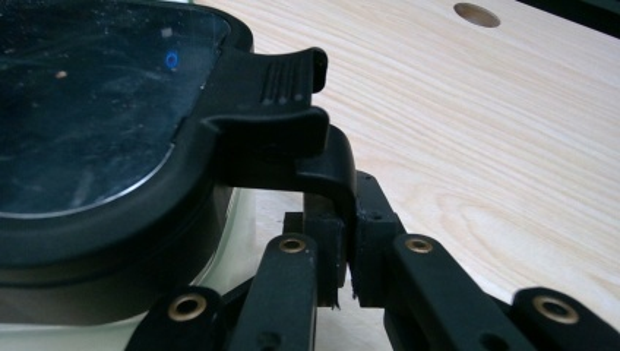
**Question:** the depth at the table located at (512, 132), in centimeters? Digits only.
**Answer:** 21.8

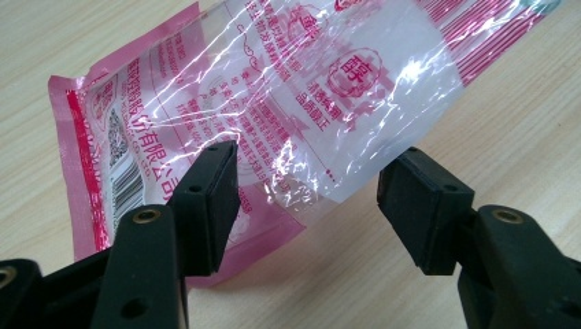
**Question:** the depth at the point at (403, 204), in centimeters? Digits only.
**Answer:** 7.7

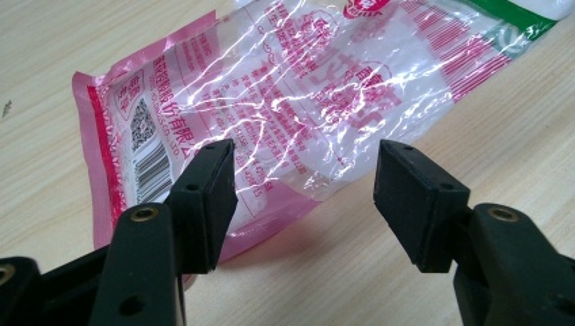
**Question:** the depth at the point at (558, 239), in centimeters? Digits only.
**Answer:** 12.4

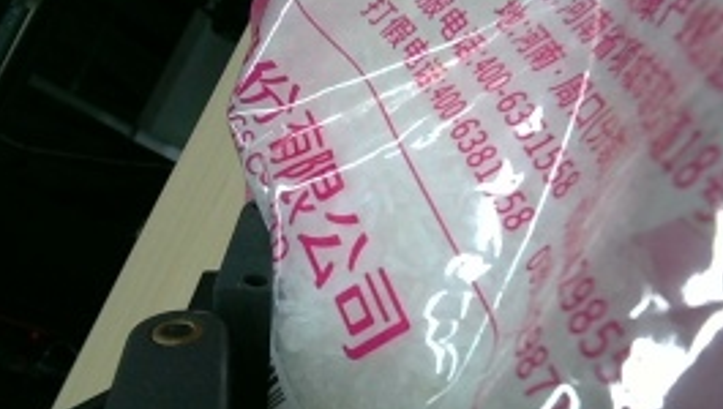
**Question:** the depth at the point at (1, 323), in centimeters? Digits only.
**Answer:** 163.0

